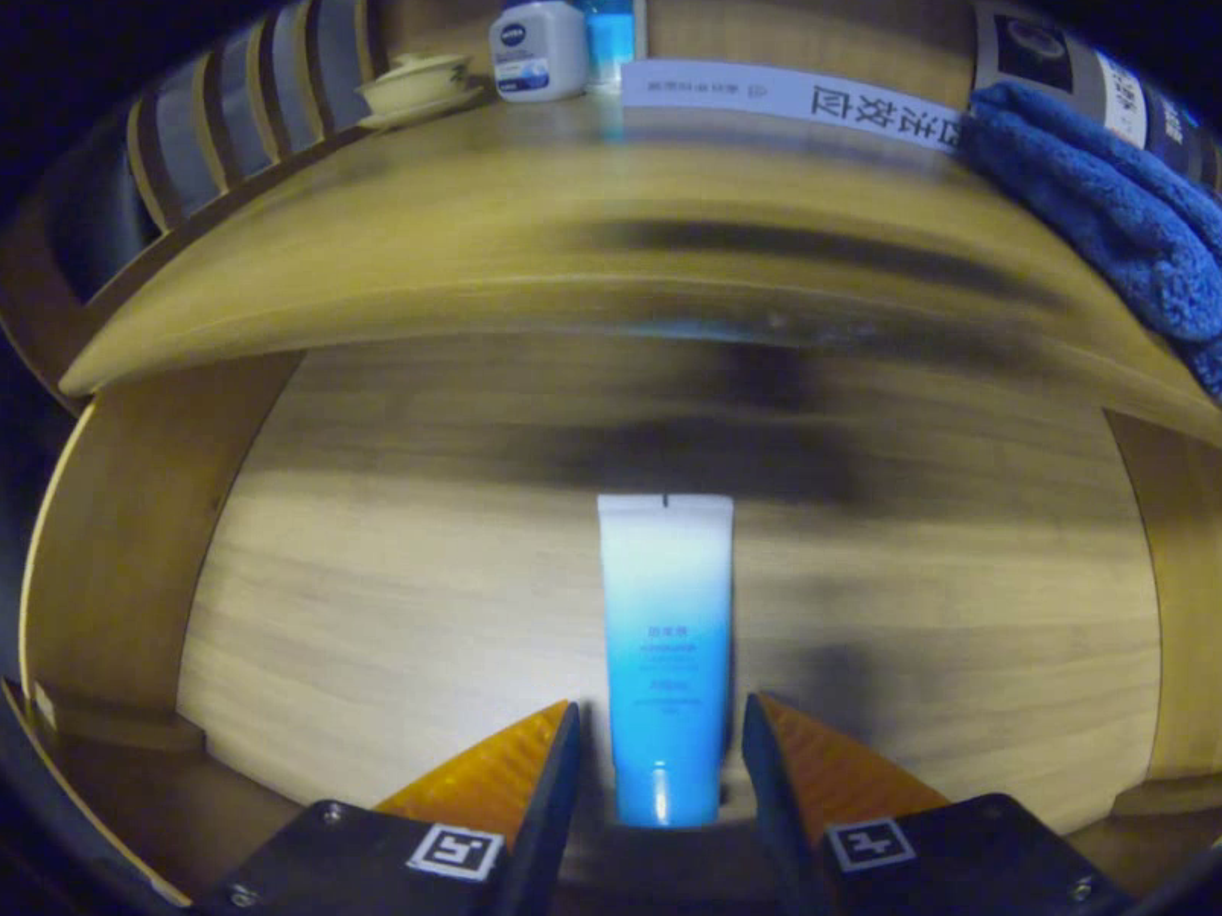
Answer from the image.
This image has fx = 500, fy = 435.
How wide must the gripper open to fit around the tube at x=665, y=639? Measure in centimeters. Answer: 3.8 cm
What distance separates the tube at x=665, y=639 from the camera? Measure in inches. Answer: 5.7 in
